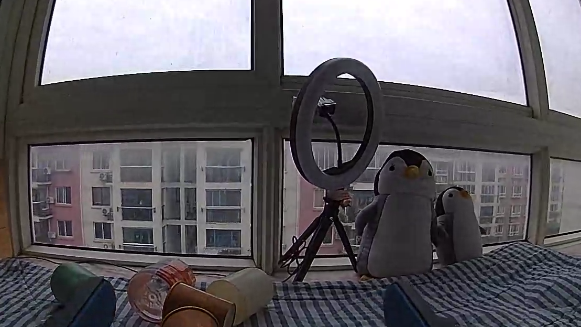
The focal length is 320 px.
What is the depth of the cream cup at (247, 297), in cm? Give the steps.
Actual size ≈ 7.2 cm
Opposite edges: (232, 273), (257, 313)
Size in the image = √((257 − 232)² + (313 − 273)²) = 47 px
Distance = focal length × actual size ÷ size in the image = 320 × 7.2 ÷ 47 = 49.0 cm
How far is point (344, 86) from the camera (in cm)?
70.4
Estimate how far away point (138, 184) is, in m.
0.794
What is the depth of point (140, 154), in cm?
78.7
